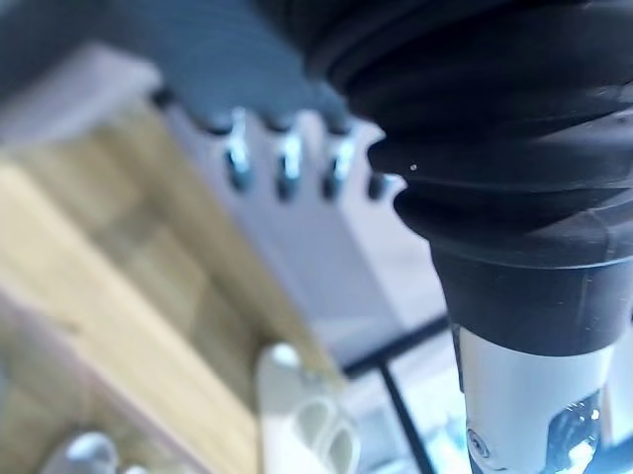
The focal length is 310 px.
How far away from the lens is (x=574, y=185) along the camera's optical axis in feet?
0.188

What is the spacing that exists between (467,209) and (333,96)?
5.8 cm

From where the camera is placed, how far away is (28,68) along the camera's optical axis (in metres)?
0.126

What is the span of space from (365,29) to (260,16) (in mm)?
26

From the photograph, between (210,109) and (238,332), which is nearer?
(210,109)

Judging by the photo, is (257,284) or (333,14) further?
(257,284)

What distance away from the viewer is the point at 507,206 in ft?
0.221

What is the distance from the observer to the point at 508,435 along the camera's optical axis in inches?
4.07

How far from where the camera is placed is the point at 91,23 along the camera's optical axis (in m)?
0.114

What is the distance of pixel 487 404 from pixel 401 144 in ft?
0.290

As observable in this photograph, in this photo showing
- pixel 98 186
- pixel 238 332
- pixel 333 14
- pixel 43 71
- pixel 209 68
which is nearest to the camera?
pixel 333 14

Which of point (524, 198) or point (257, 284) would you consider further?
point (257, 284)

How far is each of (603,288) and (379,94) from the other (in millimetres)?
71

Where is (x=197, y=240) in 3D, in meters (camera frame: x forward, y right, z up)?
(0.543, -0.221, 0.025)

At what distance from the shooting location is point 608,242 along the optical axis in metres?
0.062

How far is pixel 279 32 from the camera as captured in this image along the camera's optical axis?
0.234ft

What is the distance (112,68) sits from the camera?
12.9 centimetres

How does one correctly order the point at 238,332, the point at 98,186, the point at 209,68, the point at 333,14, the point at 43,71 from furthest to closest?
the point at 238,332
the point at 98,186
the point at 43,71
the point at 209,68
the point at 333,14

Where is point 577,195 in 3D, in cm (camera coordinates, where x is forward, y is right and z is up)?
(6.3, 5.1, 1.2)

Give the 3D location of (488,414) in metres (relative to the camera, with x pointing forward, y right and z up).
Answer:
(0.104, 0.055, -0.053)

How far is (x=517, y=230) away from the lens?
0.066m

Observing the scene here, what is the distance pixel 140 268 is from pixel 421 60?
489 millimetres

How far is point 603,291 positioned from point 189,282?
53.1cm
